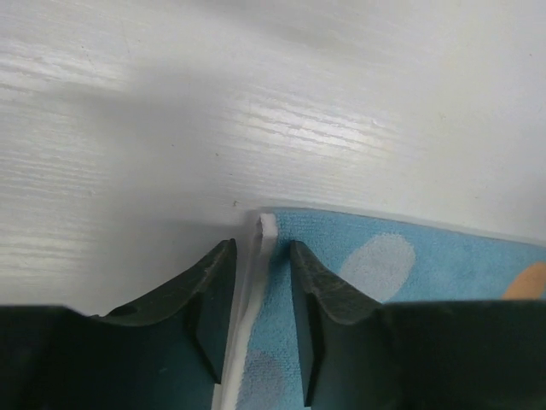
Q1. Pixel (83, 36) nearer to the lens than pixel (194, 232)? Return JSON.
A1. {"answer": true}

Q2. Identify whichever of pixel (488, 118) and pixel (154, 127) lies farther from the camera. Return JSON.
A2. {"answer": "pixel (488, 118)"}

Q3. What's the depth of pixel (84, 257) in this frame, in cm? Return JSON.
A3. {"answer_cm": 13.0}

Q4. What's the depth of pixel (82, 205) in this frame, in cm? Return JSON.
A4. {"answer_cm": 12.5}

Q5. In three-dimensional space, how far apart are pixel (488, 118) and pixel (83, 36), in cm? Return JSON.
A5. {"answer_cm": 20.0}

Q6. Given 7.7 cm, is pixel (424, 117) nearer the camera than that? Return JSON.
A6. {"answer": false}

Q7. What's the length of the vector from pixel (84, 257) to pixel (194, 232), in cm? Return JSON.
A7. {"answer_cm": 4.4}

